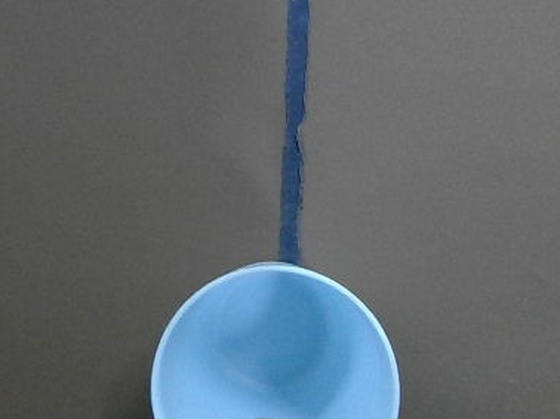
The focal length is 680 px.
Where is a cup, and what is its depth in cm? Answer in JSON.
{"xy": [273, 341], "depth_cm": 28.8}
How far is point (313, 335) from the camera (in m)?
0.286
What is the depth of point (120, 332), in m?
0.298
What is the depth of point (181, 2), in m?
0.299
